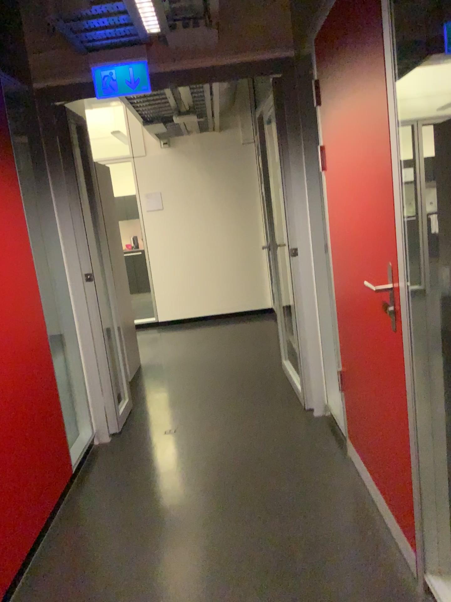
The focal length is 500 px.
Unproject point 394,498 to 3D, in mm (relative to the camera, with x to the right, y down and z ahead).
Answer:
(651, 780, 1914)

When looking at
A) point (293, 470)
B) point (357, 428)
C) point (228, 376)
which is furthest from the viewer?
point (228, 376)

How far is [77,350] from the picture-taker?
3.09 metres

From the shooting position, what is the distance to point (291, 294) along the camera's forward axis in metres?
3.30

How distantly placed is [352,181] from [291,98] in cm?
119

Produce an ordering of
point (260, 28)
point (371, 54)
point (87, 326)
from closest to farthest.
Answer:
point (371, 54)
point (260, 28)
point (87, 326)

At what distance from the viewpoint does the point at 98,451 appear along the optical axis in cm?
308

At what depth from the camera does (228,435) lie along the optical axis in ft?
10.2

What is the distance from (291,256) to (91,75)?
1591mm

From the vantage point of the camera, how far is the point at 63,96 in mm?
2969

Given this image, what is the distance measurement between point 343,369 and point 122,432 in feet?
5.42

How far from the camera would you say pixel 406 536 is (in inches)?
69.8

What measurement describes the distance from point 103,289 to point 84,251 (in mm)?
426

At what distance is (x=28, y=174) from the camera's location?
2.69 metres

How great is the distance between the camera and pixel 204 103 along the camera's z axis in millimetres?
4156

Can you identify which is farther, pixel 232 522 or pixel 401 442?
pixel 232 522

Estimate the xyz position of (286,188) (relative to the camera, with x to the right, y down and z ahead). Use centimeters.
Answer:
(39, -66, 311)

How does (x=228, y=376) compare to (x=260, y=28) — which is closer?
(x=260, y=28)

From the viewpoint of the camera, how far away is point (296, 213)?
3.08 metres

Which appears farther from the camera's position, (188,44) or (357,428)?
(188,44)

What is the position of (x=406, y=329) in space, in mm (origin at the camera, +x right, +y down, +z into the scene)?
(560, 107, 1540)

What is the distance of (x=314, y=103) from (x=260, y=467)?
6.20 feet

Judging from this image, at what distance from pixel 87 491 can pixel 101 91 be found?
2.22 m
